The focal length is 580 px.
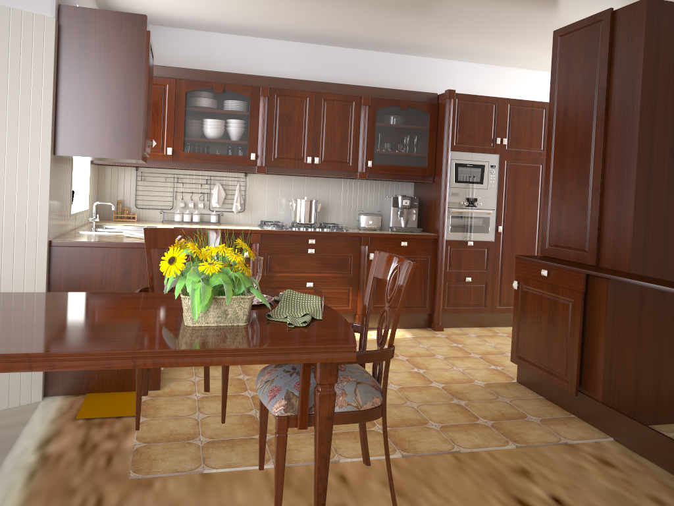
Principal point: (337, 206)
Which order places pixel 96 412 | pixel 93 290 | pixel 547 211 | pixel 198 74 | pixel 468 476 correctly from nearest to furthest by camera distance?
pixel 468 476, pixel 96 412, pixel 93 290, pixel 547 211, pixel 198 74

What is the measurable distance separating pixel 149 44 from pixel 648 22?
102 inches

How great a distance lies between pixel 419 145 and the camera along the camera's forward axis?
16.5ft

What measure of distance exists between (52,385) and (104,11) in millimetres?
1980

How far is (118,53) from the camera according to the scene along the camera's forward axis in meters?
3.09

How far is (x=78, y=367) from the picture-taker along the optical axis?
130 cm

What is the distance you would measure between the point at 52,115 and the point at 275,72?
2.46m

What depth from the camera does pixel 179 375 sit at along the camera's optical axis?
345 cm

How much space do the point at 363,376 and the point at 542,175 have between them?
155 inches

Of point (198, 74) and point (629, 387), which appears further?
point (198, 74)

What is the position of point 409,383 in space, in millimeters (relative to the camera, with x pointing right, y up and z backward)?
(435, -1070, -3514)

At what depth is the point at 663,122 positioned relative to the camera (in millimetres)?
2980

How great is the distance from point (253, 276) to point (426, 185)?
11.5 ft

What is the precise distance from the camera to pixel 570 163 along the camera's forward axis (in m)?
3.41

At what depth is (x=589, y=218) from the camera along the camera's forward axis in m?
3.25

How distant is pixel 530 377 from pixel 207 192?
2966 millimetres

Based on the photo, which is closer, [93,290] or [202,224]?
[93,290]

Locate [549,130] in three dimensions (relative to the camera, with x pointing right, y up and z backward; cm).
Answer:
(132, 47, -361)

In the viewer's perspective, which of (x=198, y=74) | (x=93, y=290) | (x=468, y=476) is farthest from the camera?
(x=198, y=74)

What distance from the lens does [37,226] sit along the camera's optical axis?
2.93 meters

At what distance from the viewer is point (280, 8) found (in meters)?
4.23

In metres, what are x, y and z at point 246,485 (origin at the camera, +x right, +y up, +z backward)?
(-0.35, -1.07, -2.24)

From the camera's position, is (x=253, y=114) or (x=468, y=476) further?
(x=253, y=114)
